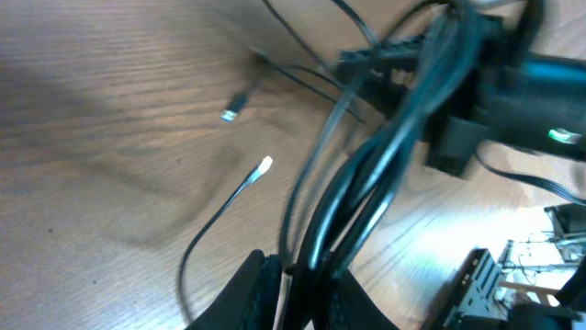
1. I'd like the distance from the camera to point (229, 224).
318 millimeters.
2. Order point (471, 227) and point (511, 206) by distance to the camera: which is closest?
Point (471, 227).
3. Give me the depth of point (327, 134).
423 millimeters.
4. Let me know whether point (436, 251) is farther from the camera than 200 millimeters.
Yep.
5. At what distance from the camera does point (61, 123) appear?
258 millimeters.
6. How far off is point (474, 228) from whoever took this picture?
605 millimeters.
